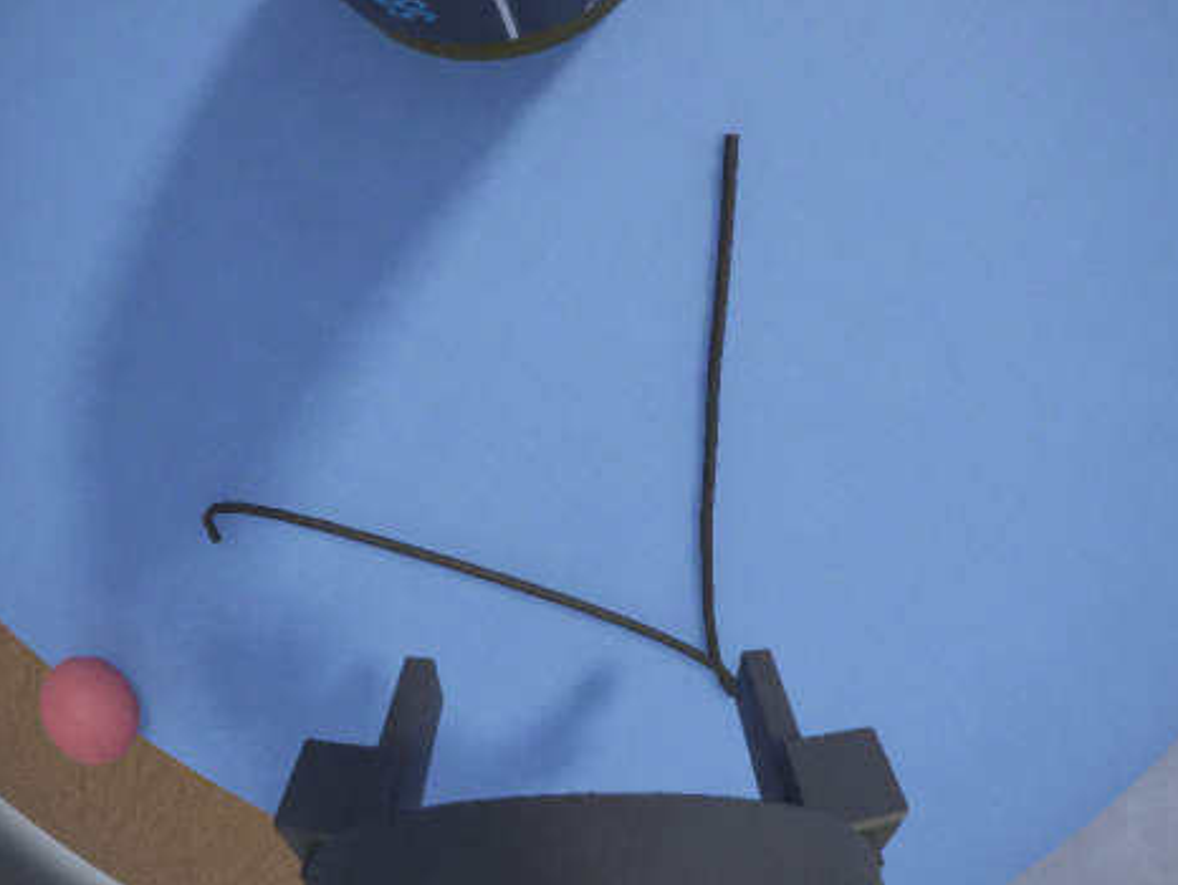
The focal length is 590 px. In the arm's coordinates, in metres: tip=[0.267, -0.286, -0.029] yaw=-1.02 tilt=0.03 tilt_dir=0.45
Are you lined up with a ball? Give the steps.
Ball: at (89, 709)
Spot straight below the gripper: (585, 570)
Error right in the picture ≈ -0.174 m
Error up in the picture ≈ -0.050 m
Picture right, in the arm's axes = (cos(yaw), sin(yaw)) = (cos(-1.02), sin(-1.02)) = (0.523, -0.852)
Picture up, in the arm's axes = (-sin(yaw), cos(yaw)) = (0.852, 0.523)
Move = error right × picture right + error up × picture up = -0.174 × (0.523, -0.852) + (-0.050) × (0.852, 0.523) = (-0.134, 0.122) m
Target = tip + move = (0.267, -0.286) + (-0.134, 0.122) = (0.133, -0.164) m
Distance to move = √((-0.134)² + 0.122²) = 0.181 m
Lined up (within 0.02 m)? 0.181 ≥ 0.02, so no
